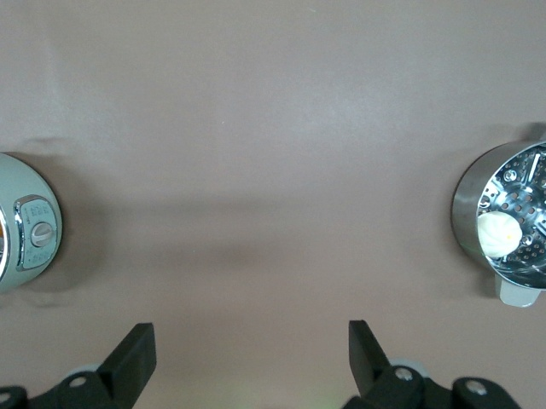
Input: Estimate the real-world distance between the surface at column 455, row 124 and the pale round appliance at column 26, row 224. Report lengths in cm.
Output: The distance is about 71.8 centimeters.
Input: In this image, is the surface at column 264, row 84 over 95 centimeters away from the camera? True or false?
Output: false
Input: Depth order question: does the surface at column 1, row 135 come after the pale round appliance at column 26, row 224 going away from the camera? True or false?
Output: true
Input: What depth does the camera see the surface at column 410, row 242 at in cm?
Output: Close to 59.5 centimeters.
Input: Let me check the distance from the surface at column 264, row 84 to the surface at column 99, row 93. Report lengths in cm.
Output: Roughly 29.1 centimeters in a straight line.
